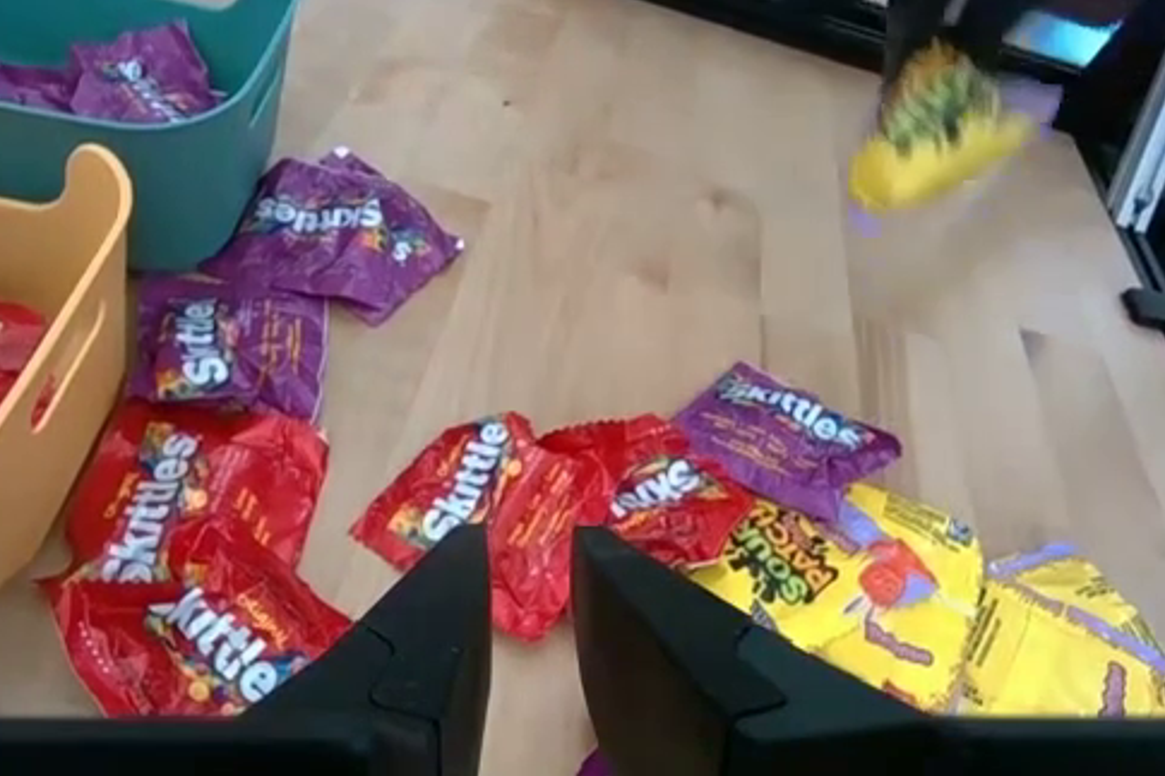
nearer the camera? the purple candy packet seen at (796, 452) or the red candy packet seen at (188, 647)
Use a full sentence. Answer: In the depth comparison of the purple candy packet seen at (796, 452) and the red candy packet seen at (188, 647), the closer one is the red candy packet.
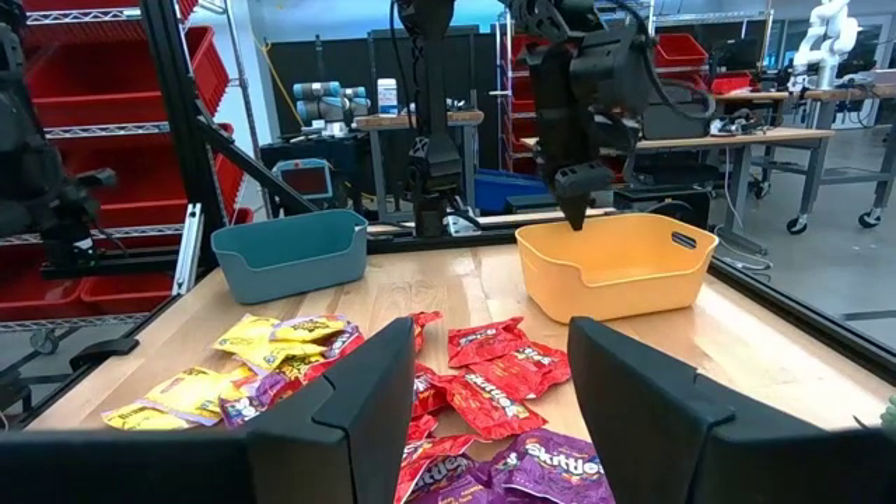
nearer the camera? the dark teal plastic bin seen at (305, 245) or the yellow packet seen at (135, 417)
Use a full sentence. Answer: In the depth comparison of the dark teal plastic bin seen at (305, 245) and the yellow packet seen at (135, 417), the closer one is the yellow packet.
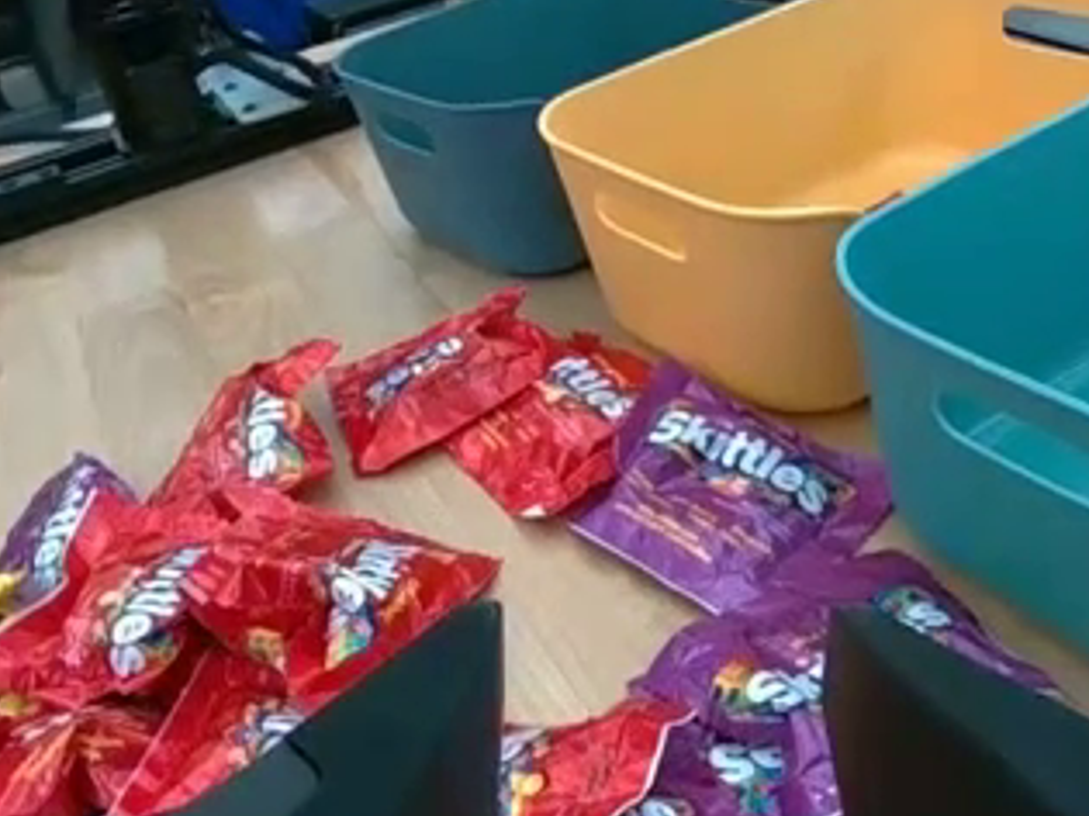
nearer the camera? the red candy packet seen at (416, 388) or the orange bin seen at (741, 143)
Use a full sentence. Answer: In the depth comparison of the red candy packet seen at (416, 388) and the orange bin seen at (741, 143), the closer one is the red candy packet.
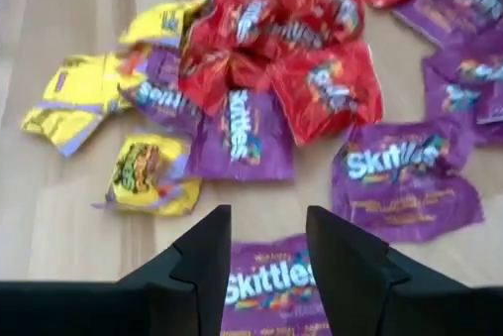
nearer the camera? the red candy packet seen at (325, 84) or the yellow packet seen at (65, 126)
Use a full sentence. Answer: In the depth comparison of the red candy packet seen at (325, 84) and the yellow packet seen at (65, 126), the closer one is the red candy packet.
